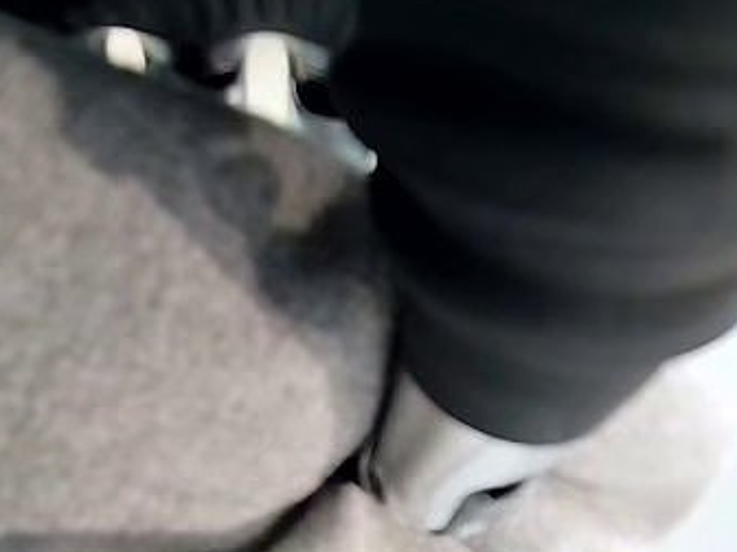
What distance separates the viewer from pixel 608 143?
5.7cm

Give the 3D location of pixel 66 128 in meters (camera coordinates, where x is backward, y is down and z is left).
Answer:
(-0.064, -0.014, 0.029)

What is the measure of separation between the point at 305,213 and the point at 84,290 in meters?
0.026

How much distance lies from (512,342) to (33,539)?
54 millimetres

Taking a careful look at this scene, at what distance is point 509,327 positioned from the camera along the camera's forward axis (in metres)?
0.066

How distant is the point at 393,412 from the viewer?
0.083 m

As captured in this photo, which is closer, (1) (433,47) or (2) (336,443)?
(1) (433,47)

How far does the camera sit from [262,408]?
7.4 cm

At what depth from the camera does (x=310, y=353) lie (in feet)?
0.251

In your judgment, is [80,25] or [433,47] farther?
[80,25]

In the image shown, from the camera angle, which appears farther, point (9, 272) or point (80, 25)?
point (80, 25)

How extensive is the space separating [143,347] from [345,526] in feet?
0.121

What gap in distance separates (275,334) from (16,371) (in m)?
0.028

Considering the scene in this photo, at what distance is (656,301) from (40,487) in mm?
63

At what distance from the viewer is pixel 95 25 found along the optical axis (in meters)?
0.082

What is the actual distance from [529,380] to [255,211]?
0.113ft

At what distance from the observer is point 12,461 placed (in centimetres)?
6.1

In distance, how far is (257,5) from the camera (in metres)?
0.076

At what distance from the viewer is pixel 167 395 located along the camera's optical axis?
6.9 centimetres

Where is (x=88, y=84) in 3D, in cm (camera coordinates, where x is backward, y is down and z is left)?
(-6.6, -1.8, 2.7)

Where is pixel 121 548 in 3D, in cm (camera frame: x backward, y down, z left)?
(-6.8, 3.0, 2.7)
